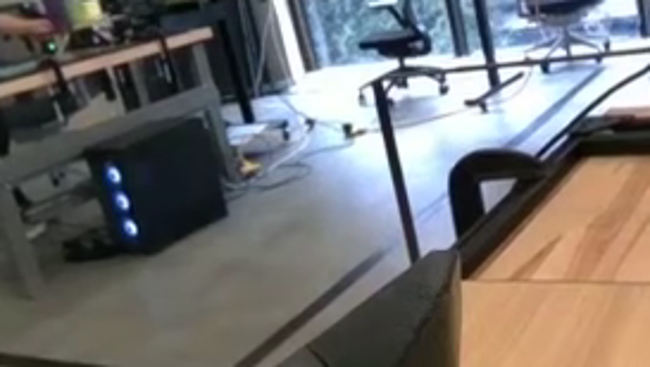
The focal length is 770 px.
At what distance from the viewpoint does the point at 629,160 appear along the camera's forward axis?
24.32 inches

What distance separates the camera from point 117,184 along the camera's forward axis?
2897mm

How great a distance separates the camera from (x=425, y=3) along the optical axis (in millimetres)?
4169

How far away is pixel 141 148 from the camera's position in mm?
2966

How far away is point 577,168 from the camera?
0.624 m

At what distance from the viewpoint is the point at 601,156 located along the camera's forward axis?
0.637 metres
